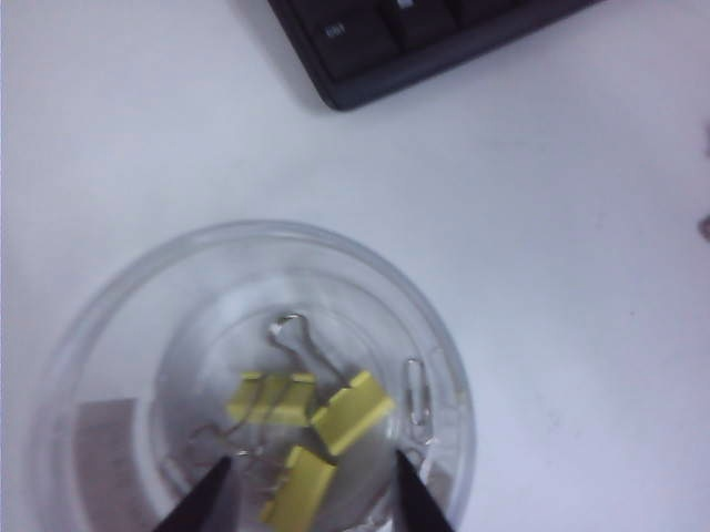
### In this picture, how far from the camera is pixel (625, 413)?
Roughly 6.9 inches.

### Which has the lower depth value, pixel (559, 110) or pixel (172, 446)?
Closer: pixel (172, 446)

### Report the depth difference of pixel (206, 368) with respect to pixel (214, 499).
About 3.7 inches further away.

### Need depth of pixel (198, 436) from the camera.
It's roughly 6.8 inches from the lens.

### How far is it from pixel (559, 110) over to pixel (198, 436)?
Approximately 7.1 inches.

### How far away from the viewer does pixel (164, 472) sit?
It's about 6.7 inches away.

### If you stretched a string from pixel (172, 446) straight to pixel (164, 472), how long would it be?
About 0.3 inches, straight-line.

